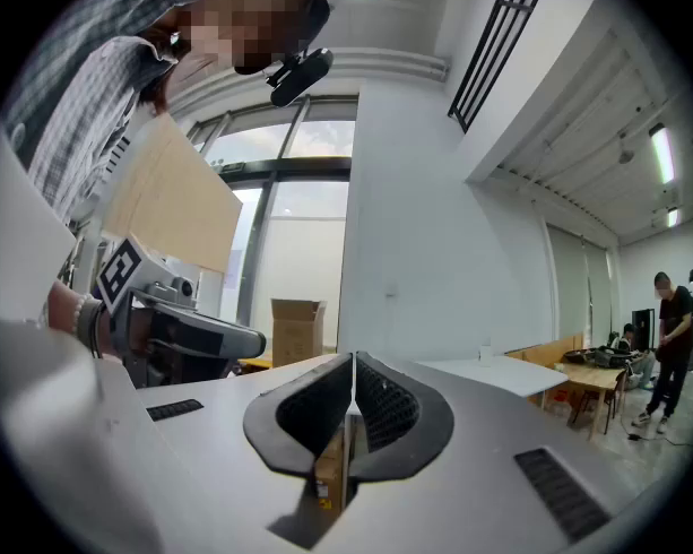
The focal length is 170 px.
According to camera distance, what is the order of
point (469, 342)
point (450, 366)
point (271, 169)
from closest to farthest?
point (450, 366)
point (469, 342)
point (271, 169)

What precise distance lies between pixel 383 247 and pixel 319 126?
214.9 centimetres

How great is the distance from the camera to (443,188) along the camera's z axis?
4.588ft

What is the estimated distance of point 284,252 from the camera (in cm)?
168.8

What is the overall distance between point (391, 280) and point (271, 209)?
153.9 centimetres

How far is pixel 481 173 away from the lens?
1.264m

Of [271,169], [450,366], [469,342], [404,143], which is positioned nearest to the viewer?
[450,366]

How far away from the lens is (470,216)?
1345 millimetres

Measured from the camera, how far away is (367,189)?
1404 mm

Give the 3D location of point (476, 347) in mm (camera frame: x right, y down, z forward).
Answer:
(1068, 595, 1150)

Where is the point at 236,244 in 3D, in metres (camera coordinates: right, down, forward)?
(-1.217, -0.350, 1.700)

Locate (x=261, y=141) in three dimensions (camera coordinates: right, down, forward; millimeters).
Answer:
(-1241, -1935, 1930)

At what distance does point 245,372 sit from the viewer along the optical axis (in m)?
1.122

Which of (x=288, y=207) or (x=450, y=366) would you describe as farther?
(x=288, y=207)

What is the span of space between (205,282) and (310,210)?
122.3 centimetres

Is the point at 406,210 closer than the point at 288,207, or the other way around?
the point at 406,210

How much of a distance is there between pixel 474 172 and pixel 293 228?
1.955m

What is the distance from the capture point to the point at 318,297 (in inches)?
62.28

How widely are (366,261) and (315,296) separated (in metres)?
0.609

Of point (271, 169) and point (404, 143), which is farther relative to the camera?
point (271, 169)

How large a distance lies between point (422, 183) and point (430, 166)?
0.278 meters

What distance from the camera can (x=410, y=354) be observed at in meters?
1.169

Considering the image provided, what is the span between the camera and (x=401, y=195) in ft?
4.555
